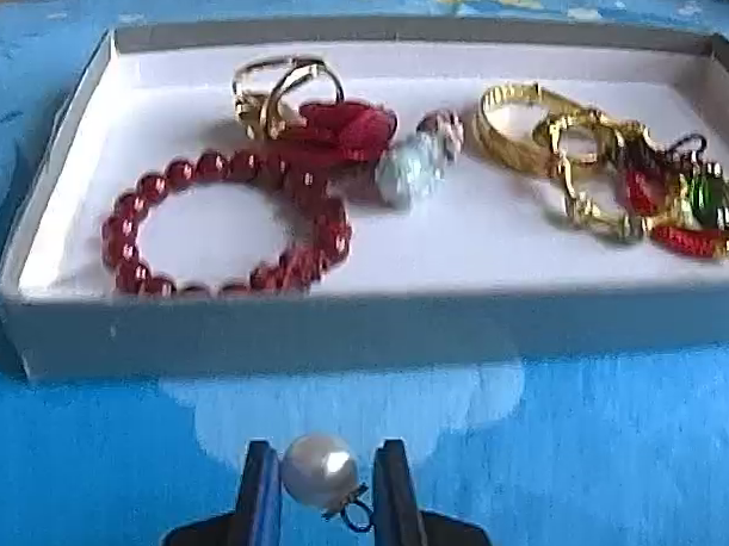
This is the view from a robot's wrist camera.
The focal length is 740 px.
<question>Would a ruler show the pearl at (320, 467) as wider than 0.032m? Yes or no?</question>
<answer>no</answer>
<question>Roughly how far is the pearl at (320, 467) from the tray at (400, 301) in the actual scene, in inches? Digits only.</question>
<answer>2.7</answer>
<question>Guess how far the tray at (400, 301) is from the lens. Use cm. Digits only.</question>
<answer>18.1</answer>
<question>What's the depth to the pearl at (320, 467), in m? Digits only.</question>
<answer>0.122</answer>
